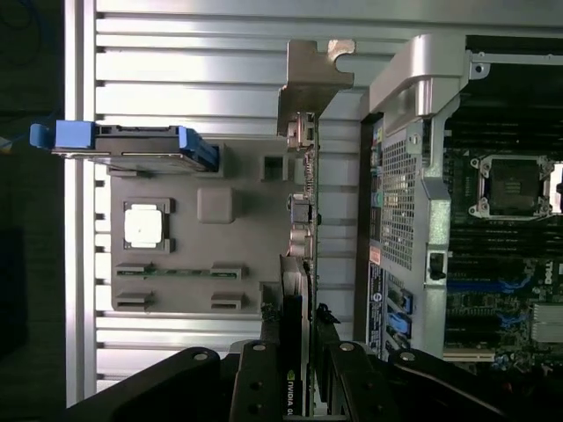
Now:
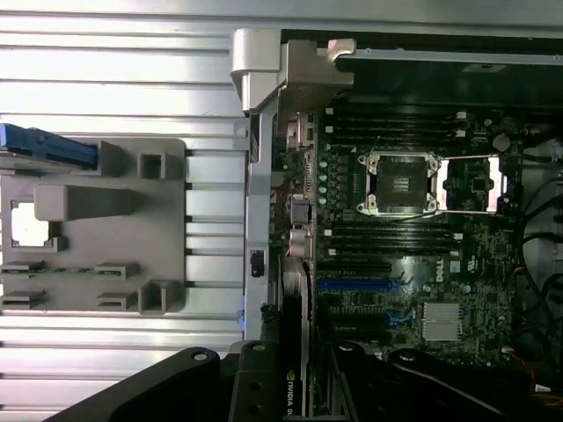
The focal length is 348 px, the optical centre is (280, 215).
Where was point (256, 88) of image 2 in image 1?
[437, 93]
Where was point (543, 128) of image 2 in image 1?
out of view
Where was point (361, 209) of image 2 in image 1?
[473, 212]
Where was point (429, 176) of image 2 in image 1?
[541, 179]
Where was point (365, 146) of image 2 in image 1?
[478, 149]
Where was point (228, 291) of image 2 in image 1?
[335, 293]
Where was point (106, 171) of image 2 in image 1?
[226, 173]
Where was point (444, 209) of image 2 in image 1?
[557, 212]
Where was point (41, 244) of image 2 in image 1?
[153, 246]
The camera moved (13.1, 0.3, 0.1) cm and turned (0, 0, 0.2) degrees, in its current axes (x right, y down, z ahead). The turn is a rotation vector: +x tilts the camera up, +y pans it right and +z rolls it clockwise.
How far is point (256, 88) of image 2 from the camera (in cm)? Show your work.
In image 1: (437, 93)
Lens distortion: small
With the camera's turn undone = (437, 93) rotated by (0, 0, -0.2) degrees = (437, 92)
Parallax in x = 437 - 256 = 181 px
Pixels from centre = 437 - 280 = 157 px
Depth = (focal length * move right - pixels from centre * move ahead) / parallax = (348 * 13.1 - 157 * 0.1) / 181 = (4558.8 - 15.7) / 181 = 4543.1 / 181 = 25.1 cm
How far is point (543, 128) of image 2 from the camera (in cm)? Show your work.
In image 1: out of view, so can't triangulate
Depth ≈ 41.1 cm
